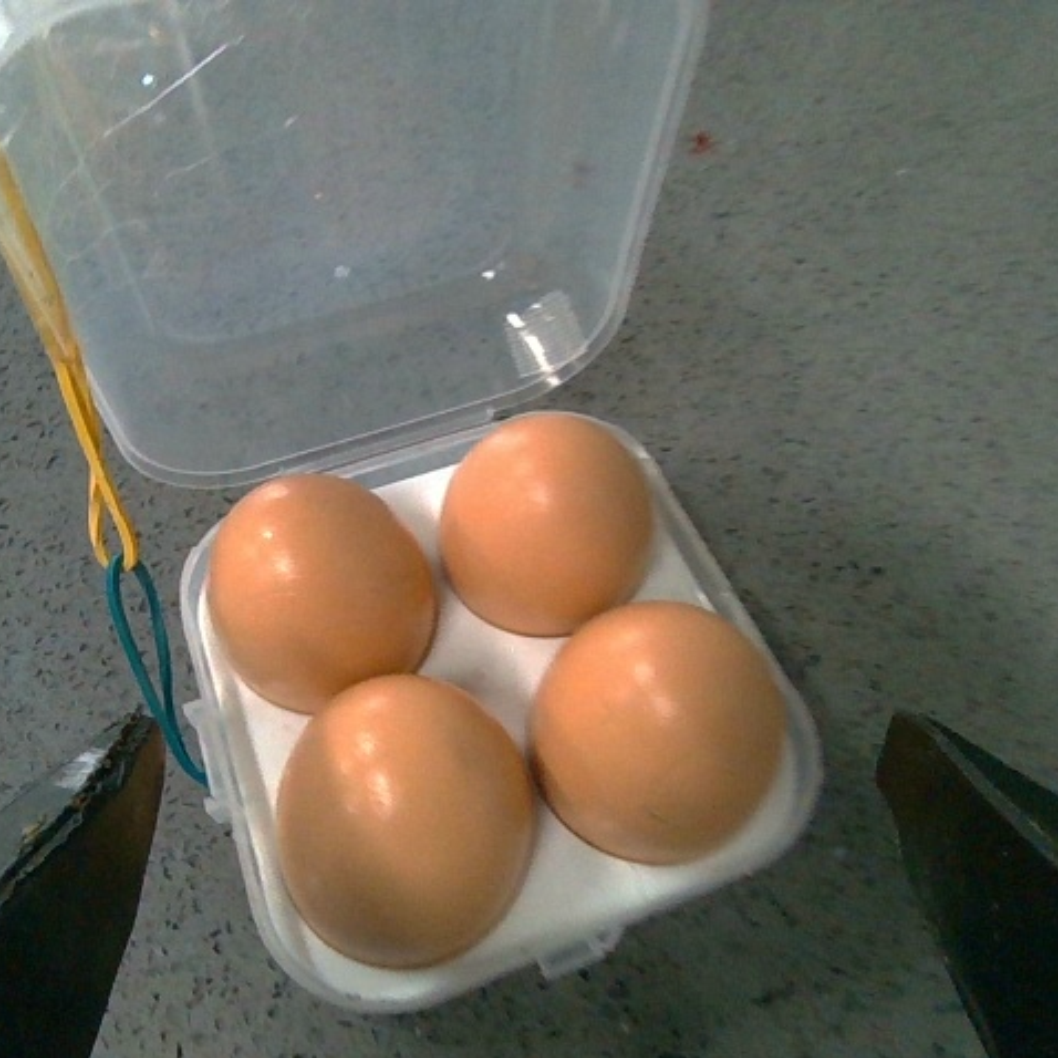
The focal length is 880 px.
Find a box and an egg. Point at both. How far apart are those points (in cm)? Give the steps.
Box: at (459, 968), depth ≈ 13.8 cm
Egg: at (401, 815), depth ≈ 12.7 cm
Offset in the image plane ≈ 2.9 cm
Depth offset = 13.8 - 12.7 = 1.1 cm
Total distance = √(offset in the image plane² + depth offset²) = √(2.9² + 1.1²) = 3.1 cm
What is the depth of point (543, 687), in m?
0.152
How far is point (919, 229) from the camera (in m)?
0.286
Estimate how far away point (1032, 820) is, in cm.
8.0
